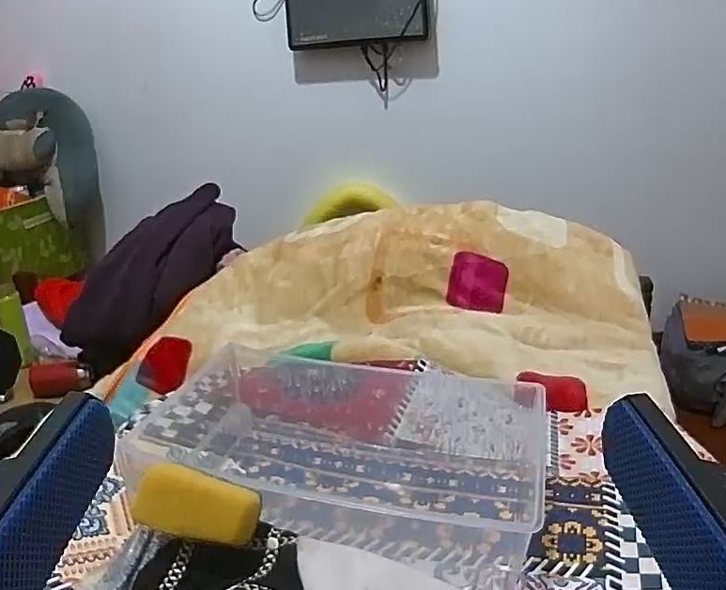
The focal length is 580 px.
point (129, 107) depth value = 1735 mm.
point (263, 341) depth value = 814 mm.
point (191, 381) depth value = 414 mm.
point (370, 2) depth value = 1399 mm.
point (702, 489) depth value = 81 mm.
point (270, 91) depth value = 1627 mm.
